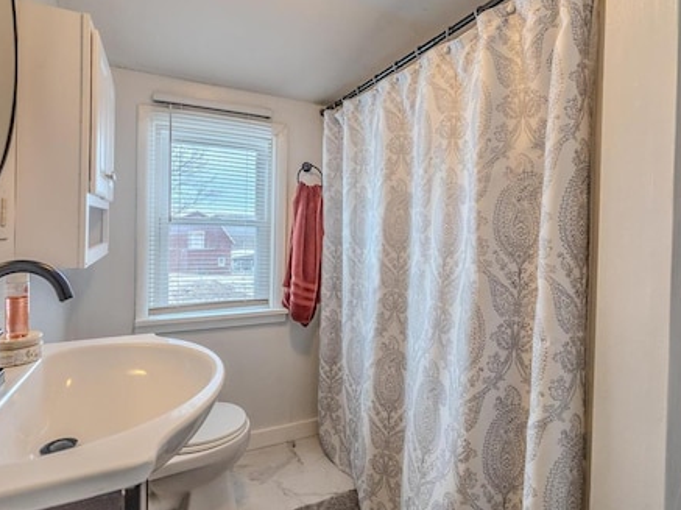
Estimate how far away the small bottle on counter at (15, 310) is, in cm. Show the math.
Edges: (17, 273), (16, 339)
Actual size: about 15.7 cm
Size in the image = sqrt((17 - 16)^2 + (339 - 273)^2) = 66 px
Focal length: about 370 px
Depth = focal length * actual size / size in the image = 370 * 15.7 / 66 = 88.0 cm
